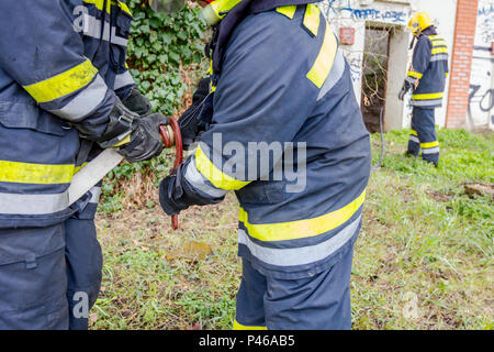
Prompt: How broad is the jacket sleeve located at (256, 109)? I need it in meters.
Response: approx. 0.21 m

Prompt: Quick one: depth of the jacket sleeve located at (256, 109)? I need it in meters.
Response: approx. 1.32 m

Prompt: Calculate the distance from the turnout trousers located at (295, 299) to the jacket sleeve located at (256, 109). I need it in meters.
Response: approx. 0.48 m

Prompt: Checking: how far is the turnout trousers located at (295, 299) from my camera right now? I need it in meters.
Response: approx. 1.42 m

